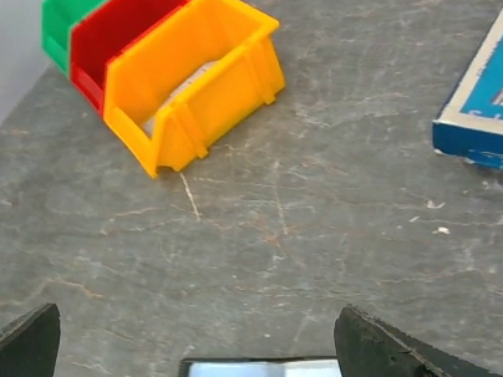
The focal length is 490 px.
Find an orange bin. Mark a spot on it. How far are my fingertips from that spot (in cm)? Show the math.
Where the fingertips would meet: at (195, 317), depth: about 14.9 cm
Orange bin: at (217, 32), depth: about 53.4 cm
Ahead = object depth - fingertip depth = 53.4 - 14.9 = 38.5 cm
Right of the fingertips: about 1.9 cm
Down from the fingertips: about -26.7 cm
Distance = sqrt(ahead^2 + right^2 + down^2) = sqrt(38.5^2 + 1.9^2 + (-26.7)^2) = 46.9 cm
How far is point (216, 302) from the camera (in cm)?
41.4
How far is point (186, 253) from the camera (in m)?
0.453
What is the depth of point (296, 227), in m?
0.421
